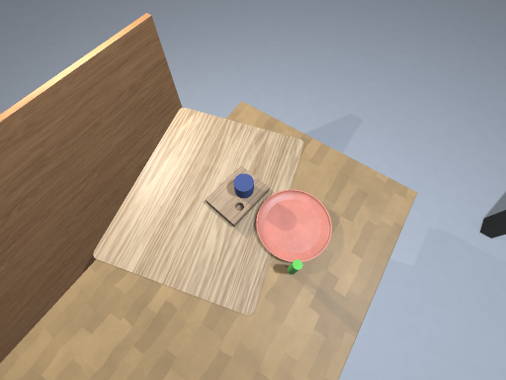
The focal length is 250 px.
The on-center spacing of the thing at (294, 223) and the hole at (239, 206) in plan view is 13.8cm.
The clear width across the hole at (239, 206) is 2.2cm.
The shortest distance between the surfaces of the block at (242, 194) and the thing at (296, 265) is 15.7cm.
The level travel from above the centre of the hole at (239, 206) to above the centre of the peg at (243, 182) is 4.7cm.
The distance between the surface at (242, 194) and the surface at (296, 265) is 20.6cm.
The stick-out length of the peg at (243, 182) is 4.1cm.
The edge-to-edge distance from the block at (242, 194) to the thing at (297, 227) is 1.3cm.
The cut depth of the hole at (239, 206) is 1.7cm.
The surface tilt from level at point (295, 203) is 1 deg.
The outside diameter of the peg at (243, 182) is 4.8cm.
